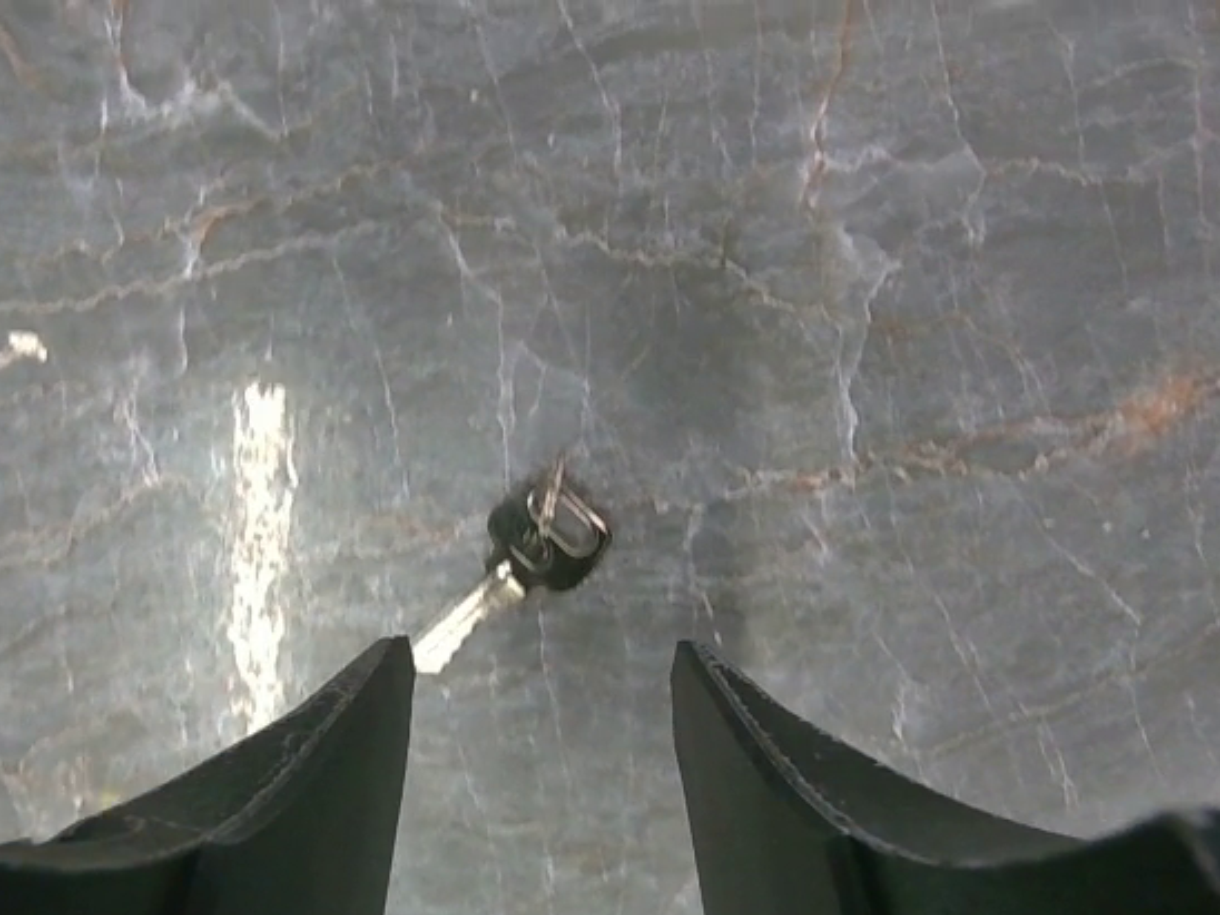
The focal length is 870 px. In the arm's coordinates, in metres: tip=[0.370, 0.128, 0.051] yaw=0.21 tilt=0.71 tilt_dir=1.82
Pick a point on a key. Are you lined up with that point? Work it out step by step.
Key: pixel (548, 533)
Spot straight below the gripper: (548, 607)
Gap right in the picture ≈ 0.000 m
Gap up in the picture ≈ 0.016 m
Picture right, in the arm's axes = (cos(yaw), sin(yaw)) = (cos(0.21), sin(0.21)) = (0.978, 0.208)
Picture up, in the arm's axes = (-sin(yaw), cos(yaw)) = (-0.208, 0.978)
Move = gap right · picture right + gap up · picture up = 0.000 · (0.978, 0.208) + 0.016 · (-0.208, 0.978) = (-0.003, 0.016) m
Target = tip + move = (0.370, 0.128) + (-0.003, 0.016) = (0.367, 0.144) m
Distance to move = √((-0.003)² + 0.016²) = 0.016 m
Lined up (within 0.02 m)? 0.016 < 0.02, so yes
